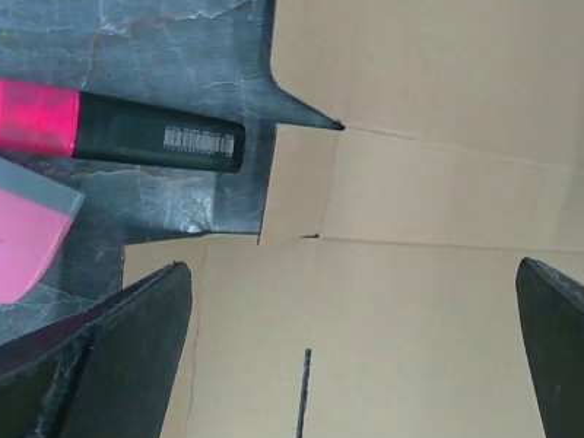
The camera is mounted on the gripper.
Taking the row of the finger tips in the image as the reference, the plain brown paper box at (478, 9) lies above it.
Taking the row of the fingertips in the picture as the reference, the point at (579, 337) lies below it.
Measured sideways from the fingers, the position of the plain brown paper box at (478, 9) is 7.6 cm right.
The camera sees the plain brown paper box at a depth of 35.1 cm.
